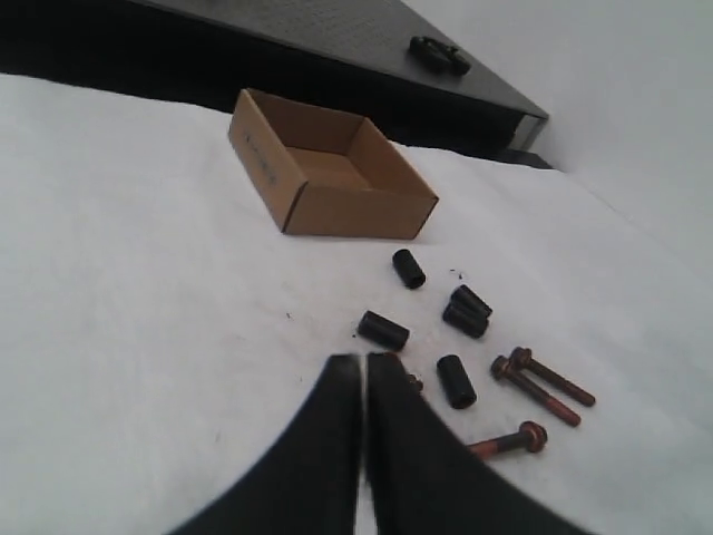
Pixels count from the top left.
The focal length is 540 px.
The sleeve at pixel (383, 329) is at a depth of 33.9 cm.
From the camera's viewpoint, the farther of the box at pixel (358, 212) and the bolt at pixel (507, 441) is the box.
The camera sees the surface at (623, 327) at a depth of 47.6 cm.
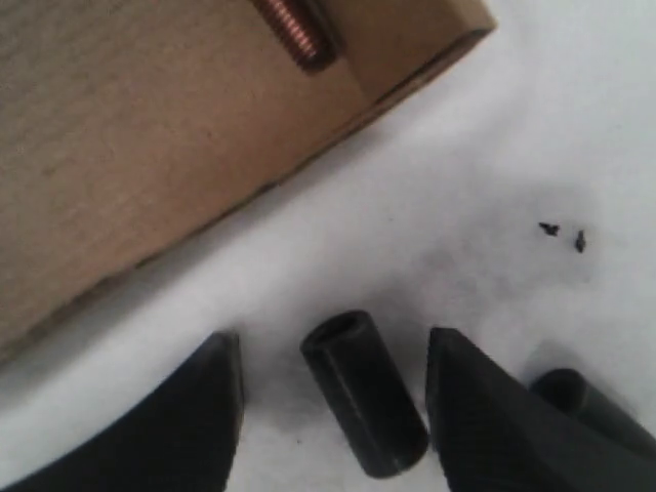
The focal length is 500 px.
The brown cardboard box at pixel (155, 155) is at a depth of 11.5 cm.
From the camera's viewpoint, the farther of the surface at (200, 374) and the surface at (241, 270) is the surface at (241, 270).
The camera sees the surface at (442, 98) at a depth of 12.6 cm.
